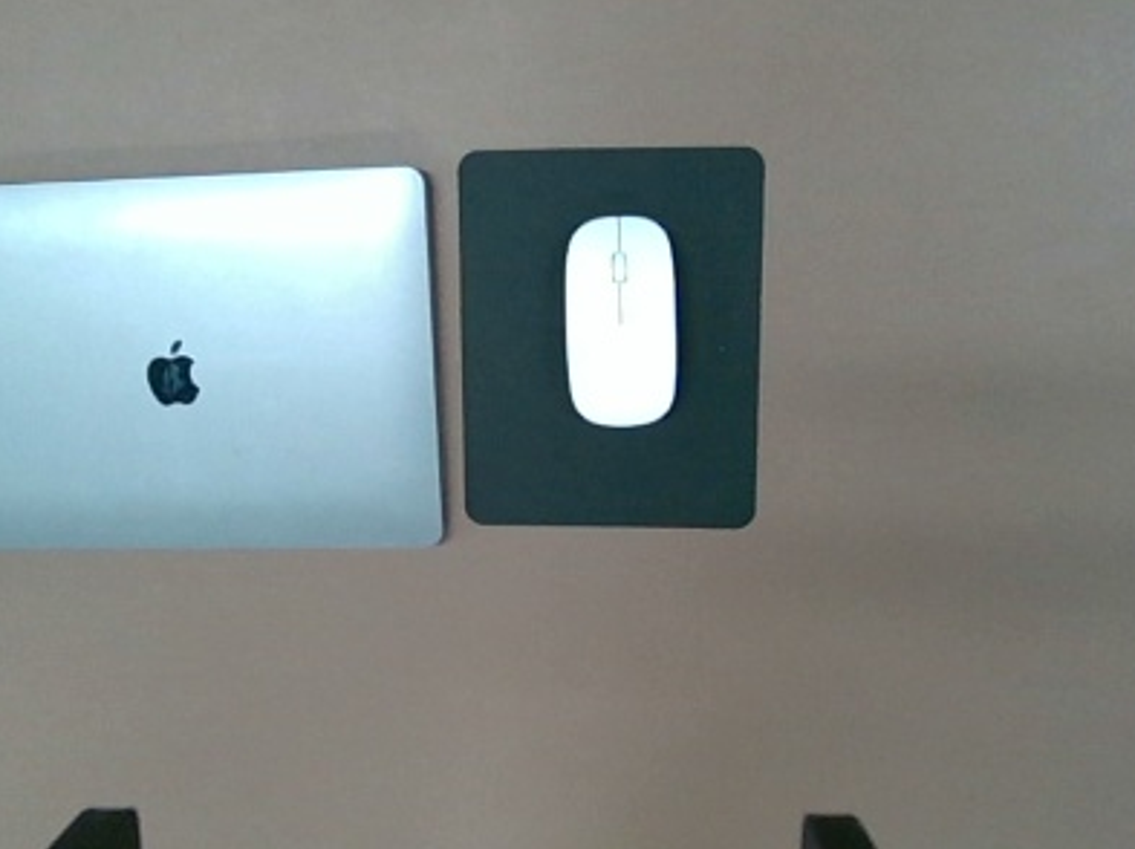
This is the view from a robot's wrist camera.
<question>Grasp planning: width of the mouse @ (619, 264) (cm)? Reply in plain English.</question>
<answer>The estimated width of the mouse @ (619, 264) is 5.7 cm.</answer>
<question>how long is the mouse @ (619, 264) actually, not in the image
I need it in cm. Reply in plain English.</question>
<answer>The length of the mouse @ (619, 264) is about 11.2 cm.</answer>
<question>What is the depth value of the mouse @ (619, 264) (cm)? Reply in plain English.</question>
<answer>The mouse @ (619, 264) is at a depth of 58.9 cm.</answer>
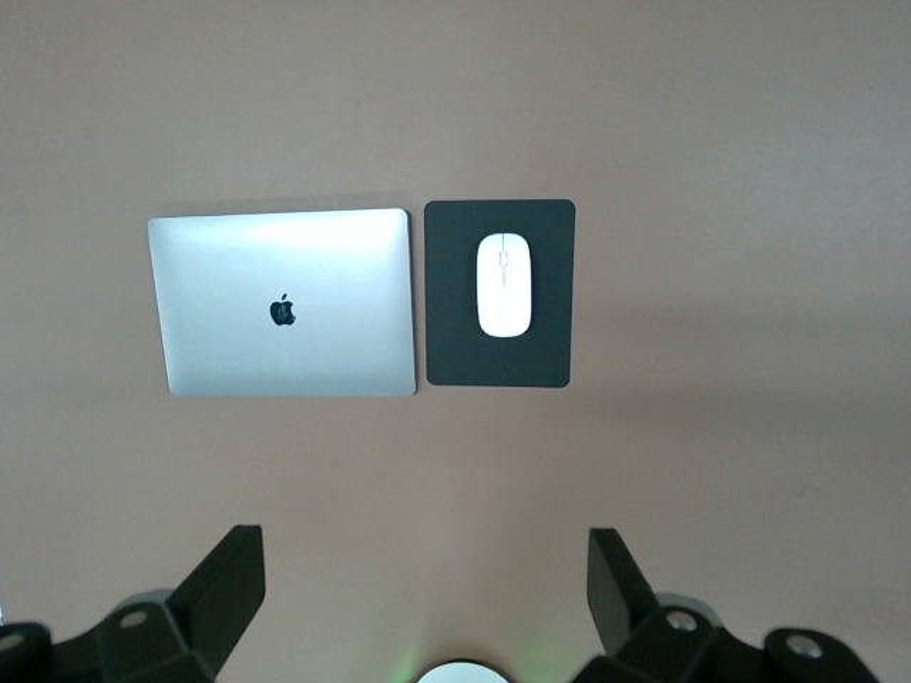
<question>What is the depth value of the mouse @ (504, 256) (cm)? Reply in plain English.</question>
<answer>The mouse @ (504, 256) is at a depth of 58.9 cm.</answer>
